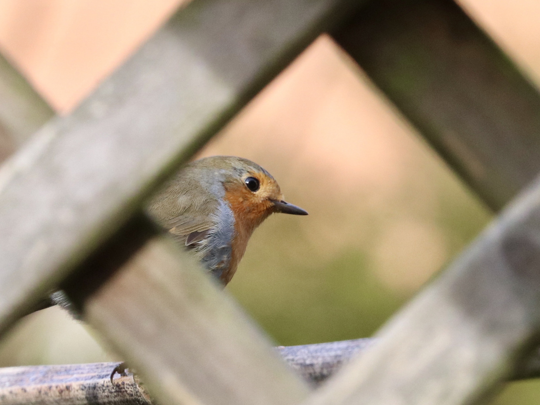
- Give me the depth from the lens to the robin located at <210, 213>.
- I'd estimate 42.1 centimeters.
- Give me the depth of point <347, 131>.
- I'd estimate 60.2 centimeters.
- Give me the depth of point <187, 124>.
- I'd estimate 23.1 centimeters.
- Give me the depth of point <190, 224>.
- I'd estimate 41.0 centimeters.
